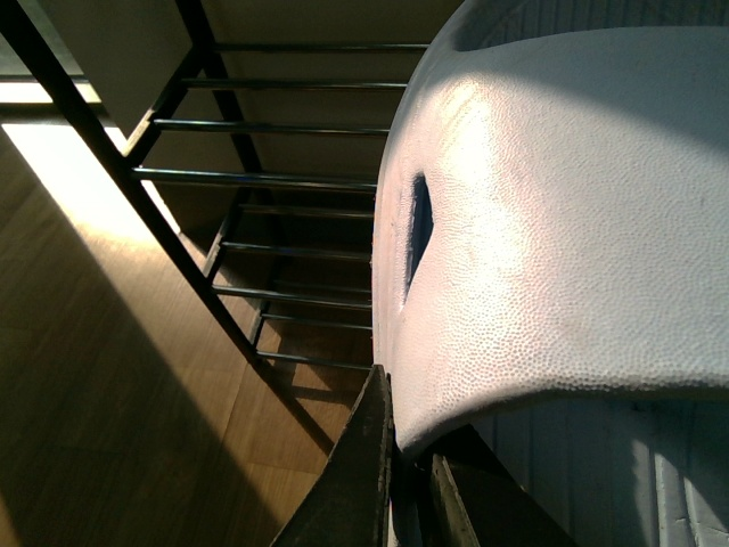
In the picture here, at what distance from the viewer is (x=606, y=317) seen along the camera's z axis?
2.26 inches

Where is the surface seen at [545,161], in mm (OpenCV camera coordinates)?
(28, -18, 69)

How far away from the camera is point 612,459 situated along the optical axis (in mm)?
136

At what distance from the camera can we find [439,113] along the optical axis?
9.1cm

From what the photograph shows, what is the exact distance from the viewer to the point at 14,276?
883 millimetres

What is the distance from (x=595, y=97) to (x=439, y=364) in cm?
4.9

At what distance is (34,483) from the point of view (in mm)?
640

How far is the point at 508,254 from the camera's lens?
0.215ft

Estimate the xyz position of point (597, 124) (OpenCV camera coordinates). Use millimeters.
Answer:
(35, -23, 69)

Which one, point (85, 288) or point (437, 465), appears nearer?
point (437, 465)

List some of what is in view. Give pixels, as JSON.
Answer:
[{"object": "shoe rack", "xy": [272, 170]}]

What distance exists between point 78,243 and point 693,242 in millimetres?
1074

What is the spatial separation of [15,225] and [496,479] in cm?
119.9

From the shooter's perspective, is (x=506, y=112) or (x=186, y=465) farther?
(x=186, y=465)

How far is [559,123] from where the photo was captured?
0.233 feet

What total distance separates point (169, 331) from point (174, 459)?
0.739 feet

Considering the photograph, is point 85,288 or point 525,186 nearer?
point 525,186

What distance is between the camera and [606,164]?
0.213 ft
